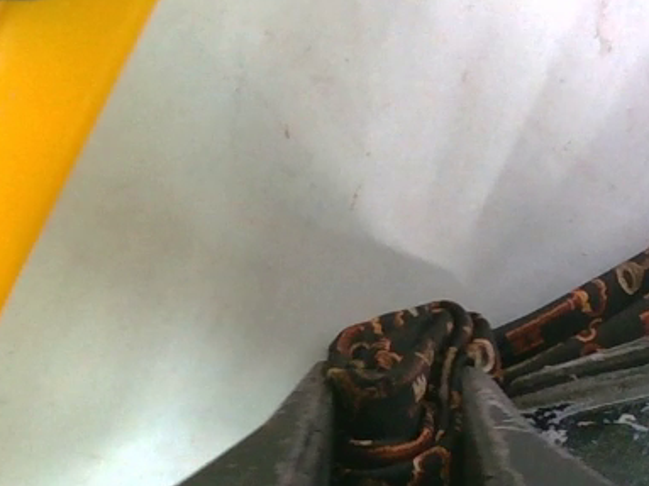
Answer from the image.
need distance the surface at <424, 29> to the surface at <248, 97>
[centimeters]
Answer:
Straight line: 4.1cm.
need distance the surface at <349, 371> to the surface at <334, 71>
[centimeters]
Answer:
Straight line: 6.2cm.
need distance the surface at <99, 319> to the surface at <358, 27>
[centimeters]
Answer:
Straight line: 7.7cm.
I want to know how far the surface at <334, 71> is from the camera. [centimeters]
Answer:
I'd say 15.1cm.
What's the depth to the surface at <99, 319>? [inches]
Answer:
About 5.6in.
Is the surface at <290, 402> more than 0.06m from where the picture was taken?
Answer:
yes
